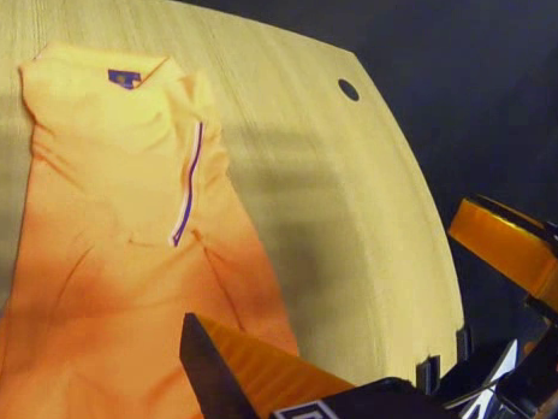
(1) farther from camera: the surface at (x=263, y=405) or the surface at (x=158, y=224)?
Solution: the surface at (x=158, y=224)
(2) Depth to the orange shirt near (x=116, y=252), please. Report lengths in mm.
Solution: 277 millimeters
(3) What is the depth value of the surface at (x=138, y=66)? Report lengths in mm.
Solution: 399 millimeters
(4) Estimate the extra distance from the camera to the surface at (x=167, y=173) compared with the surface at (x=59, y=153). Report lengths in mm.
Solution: 63 millimeters
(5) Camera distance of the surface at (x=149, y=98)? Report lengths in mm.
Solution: 379 millimeters
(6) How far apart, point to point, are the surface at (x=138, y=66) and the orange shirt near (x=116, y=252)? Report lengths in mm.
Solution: 261 millimeters
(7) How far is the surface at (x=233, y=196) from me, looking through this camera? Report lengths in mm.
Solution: 372 millimeters
